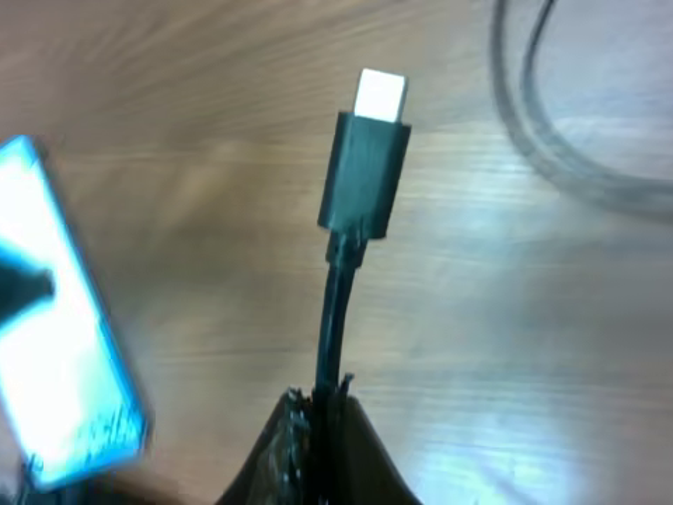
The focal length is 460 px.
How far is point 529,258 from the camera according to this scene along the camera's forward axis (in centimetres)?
30.8

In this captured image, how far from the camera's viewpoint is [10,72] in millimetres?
511

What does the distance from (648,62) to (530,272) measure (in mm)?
144

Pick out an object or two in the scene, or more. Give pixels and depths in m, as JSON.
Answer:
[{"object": "phone", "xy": [38, 330], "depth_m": 0.215}]

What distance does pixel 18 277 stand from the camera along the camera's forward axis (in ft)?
0.666

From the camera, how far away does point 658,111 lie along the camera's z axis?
0.270 metres

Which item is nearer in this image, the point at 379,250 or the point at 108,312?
the point at 379,250

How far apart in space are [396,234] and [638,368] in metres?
0.179

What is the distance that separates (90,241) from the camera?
1.588 ft

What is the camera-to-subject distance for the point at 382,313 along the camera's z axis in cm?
35.5

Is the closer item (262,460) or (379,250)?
(262,460)

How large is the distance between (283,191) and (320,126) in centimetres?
6.1

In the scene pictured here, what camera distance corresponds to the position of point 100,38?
1.474 ft

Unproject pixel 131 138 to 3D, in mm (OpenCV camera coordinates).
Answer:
(-203, -113, 445)

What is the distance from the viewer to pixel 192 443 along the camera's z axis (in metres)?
0.452

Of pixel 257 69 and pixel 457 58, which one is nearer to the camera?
pixel 457 58

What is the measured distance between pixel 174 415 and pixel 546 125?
42.2 cm

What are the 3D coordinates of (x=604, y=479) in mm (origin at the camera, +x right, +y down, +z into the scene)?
(179, 151, 303)
